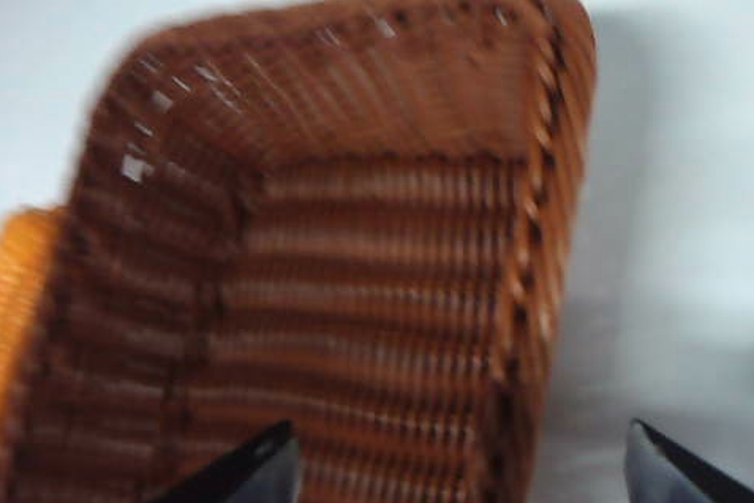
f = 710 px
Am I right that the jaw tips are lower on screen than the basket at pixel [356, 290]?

Yes.

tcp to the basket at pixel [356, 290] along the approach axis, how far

About 129 mm.

